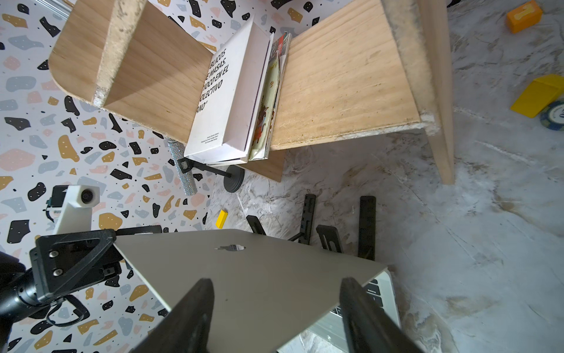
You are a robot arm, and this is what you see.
Please report the left/right offset of the black folding stand located at column 367, row 225 from the gripper.
A: left: 17.0 centimetres B: right: 17.0 centimetres
Answer: B
